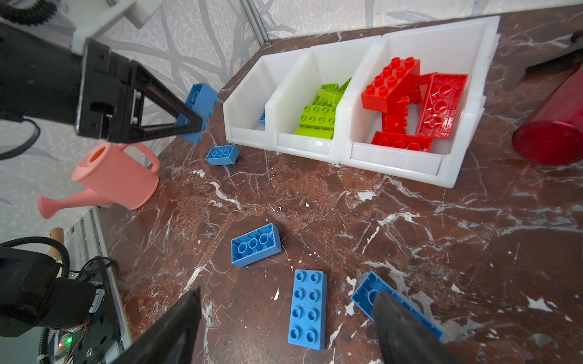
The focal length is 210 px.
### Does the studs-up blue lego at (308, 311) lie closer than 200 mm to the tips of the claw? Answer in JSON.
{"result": true}

